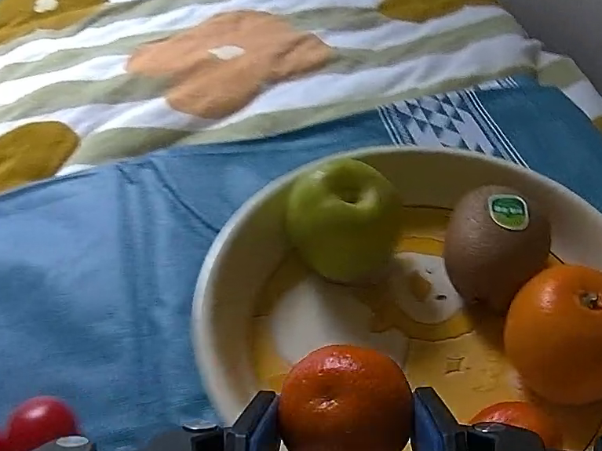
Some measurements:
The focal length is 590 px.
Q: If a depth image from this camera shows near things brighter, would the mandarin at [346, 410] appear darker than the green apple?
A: No.
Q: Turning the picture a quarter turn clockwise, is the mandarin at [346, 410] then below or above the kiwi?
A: Above.
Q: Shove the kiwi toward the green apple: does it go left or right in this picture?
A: Left.
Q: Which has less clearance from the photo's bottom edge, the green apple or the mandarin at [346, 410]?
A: The mandarin.
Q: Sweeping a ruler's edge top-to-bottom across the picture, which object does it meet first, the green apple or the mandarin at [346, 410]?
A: The green apple.
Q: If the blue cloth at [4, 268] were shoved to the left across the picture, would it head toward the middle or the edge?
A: The edge.
